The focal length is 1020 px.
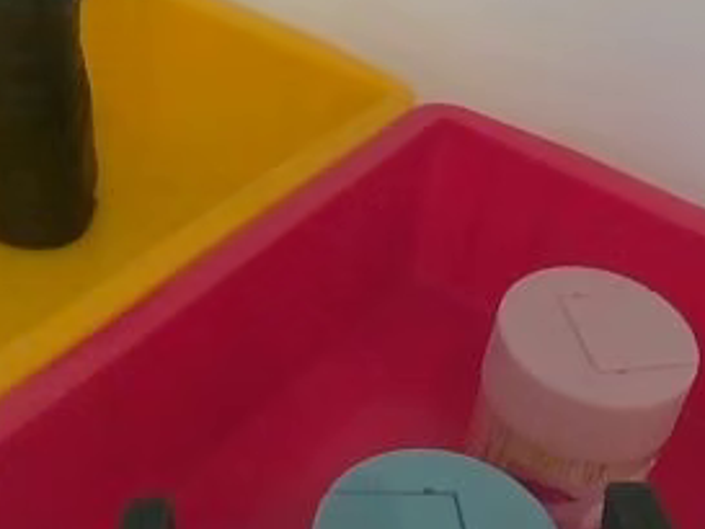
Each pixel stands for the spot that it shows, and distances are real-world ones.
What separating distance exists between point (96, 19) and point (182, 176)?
0.243 feet

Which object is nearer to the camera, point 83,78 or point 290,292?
point 290,292

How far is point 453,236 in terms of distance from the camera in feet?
1.205

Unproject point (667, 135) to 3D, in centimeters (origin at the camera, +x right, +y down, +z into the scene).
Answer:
(12.2, -5.0, 39.9)

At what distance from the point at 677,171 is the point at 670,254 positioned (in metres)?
0.092

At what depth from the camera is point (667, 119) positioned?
15.56 inches

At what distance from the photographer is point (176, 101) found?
412 millimetres

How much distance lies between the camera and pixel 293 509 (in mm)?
297

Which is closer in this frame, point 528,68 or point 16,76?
point 16,76

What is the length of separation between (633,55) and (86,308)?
0.239 meters

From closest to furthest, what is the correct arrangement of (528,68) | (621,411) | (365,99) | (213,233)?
(621,411) < (213,233) < (365,99) < (528,68)

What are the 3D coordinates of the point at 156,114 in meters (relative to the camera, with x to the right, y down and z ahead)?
(-0.081, -0.062, 0.421)

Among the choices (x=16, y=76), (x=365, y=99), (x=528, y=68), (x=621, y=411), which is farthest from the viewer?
(x=528, y=68)

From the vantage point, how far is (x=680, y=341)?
251mm

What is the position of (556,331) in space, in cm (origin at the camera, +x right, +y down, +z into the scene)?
(5.0, 1.6, 24.9)

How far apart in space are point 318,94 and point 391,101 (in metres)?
0.033

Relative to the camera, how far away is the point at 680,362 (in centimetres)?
24.5

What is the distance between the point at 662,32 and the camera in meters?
0.380

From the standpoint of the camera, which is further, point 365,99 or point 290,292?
point 365,99

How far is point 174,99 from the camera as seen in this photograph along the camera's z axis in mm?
413

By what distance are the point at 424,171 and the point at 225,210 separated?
3.47 inches

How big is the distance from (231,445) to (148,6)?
0.185m

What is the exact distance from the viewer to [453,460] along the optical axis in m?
0.212
